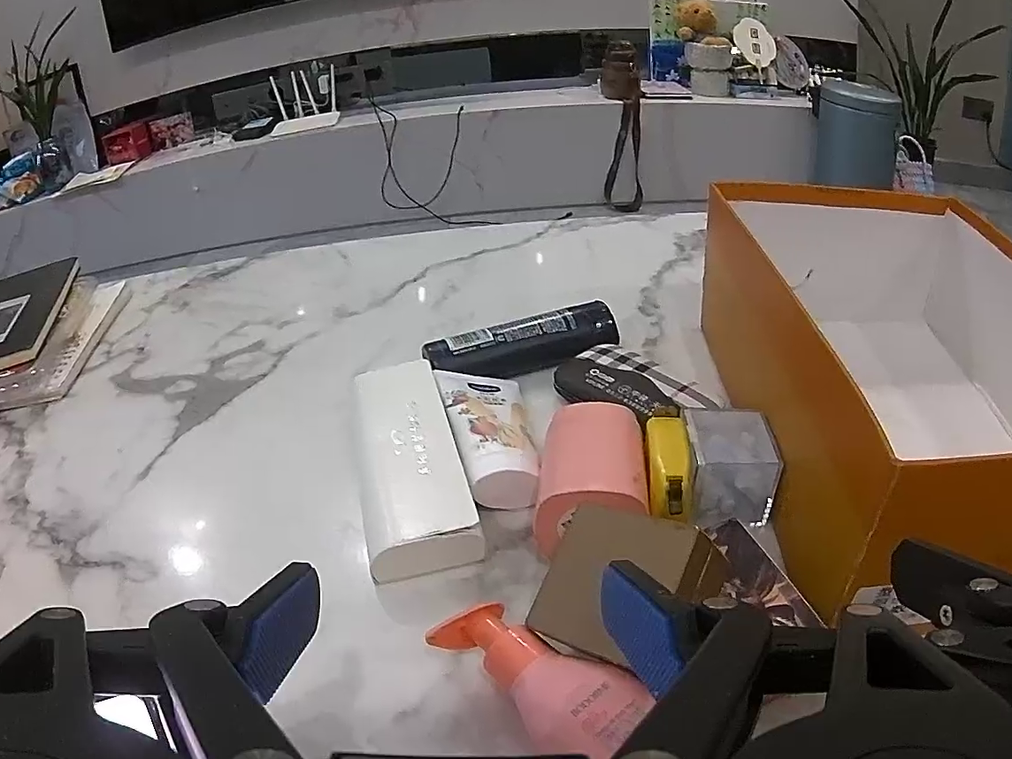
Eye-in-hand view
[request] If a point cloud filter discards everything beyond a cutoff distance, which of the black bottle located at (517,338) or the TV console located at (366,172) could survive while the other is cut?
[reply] The black bottle.
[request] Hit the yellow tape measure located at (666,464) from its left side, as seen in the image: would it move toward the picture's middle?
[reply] No.
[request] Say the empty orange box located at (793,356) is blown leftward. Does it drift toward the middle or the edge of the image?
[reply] The middle.
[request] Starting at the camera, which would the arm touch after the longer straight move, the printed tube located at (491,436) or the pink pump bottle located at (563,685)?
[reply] The printed tube.
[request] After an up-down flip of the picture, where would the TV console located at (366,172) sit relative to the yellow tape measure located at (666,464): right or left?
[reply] Left.
